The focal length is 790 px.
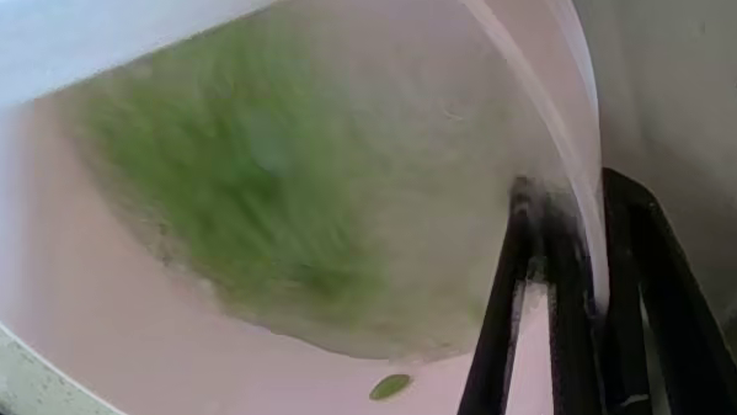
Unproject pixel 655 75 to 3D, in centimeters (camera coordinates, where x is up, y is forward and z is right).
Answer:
(7.1, 40.8, 15.4)

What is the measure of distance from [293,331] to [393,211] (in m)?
0.035

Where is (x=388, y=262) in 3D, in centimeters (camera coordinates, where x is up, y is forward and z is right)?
(-1.1, 16.1, 0.4)

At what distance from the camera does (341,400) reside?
0.163 m

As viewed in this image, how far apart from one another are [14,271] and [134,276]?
0.021 metres

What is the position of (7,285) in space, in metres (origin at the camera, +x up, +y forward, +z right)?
(-0.014, 0.158, -0.065)

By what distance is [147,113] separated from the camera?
16.1 centimetres

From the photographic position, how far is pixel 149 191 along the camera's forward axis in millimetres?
167

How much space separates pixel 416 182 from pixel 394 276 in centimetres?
2.0

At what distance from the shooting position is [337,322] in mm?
166

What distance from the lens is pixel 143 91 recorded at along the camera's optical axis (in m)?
0.160

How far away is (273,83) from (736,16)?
0.989ft

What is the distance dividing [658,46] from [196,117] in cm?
31.0

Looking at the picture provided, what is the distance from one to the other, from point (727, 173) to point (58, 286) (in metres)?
0.357

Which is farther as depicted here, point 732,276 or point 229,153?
point 732,276

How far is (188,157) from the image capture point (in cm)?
16.4

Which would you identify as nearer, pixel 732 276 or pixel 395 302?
pixel 395 302

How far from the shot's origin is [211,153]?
163mm

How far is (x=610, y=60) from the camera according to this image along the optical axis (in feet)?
1.375

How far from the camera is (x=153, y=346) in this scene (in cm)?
16.7
